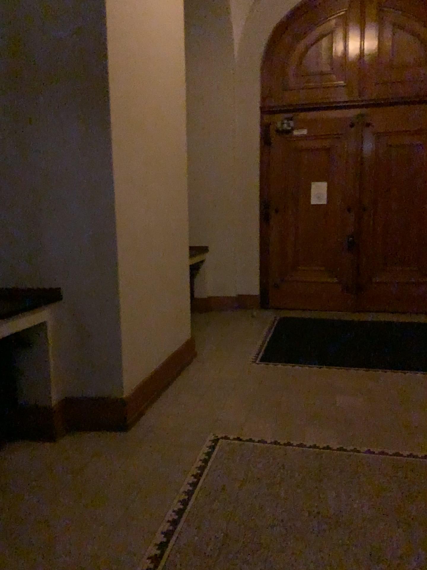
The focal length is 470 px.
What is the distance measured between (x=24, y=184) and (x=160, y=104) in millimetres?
1266

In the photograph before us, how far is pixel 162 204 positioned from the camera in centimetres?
377

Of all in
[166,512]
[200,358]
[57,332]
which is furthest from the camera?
[200,358]

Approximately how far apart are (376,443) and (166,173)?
8.18 feet

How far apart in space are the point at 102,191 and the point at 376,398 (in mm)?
2462

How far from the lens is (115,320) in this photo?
308 centimetres

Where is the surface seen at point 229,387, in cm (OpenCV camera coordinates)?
(13, 89, 386)

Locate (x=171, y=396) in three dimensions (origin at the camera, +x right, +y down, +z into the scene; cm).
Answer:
(-32, 92, 369)

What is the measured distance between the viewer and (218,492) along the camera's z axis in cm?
239

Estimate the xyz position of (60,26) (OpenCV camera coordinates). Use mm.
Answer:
(-924, -1525, 2863)

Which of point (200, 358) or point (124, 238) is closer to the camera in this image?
point (124, 238)

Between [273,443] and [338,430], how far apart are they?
0.47 m

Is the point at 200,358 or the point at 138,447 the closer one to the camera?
the point at 138,447

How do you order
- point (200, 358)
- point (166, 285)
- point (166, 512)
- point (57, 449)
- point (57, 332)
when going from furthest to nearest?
1. point (200, 358)
2. point (166, 285)
3. point (57, 332)
4. point (57, 449)
5. point (166, 512)

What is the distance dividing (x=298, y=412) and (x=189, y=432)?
81cm

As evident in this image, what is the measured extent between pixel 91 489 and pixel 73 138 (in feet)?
6.69

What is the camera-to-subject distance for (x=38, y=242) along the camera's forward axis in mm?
3059

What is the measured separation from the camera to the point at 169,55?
12.3ft

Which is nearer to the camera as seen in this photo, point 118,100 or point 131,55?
point 118,100

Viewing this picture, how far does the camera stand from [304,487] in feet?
7.95

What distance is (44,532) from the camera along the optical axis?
6.92 feet

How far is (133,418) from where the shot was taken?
10.7 ft

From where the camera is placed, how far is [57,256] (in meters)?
3.06
